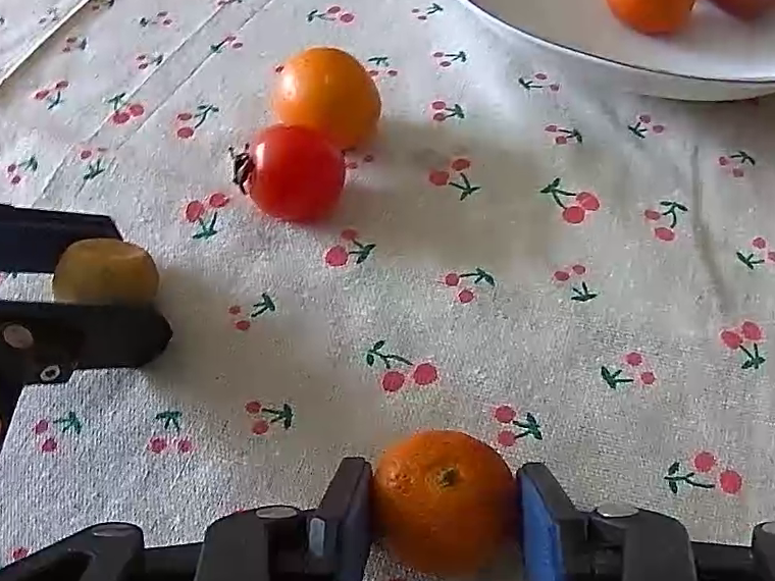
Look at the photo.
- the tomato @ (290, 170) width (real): 3.0 centimeters
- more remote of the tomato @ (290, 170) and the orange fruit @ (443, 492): the tomato
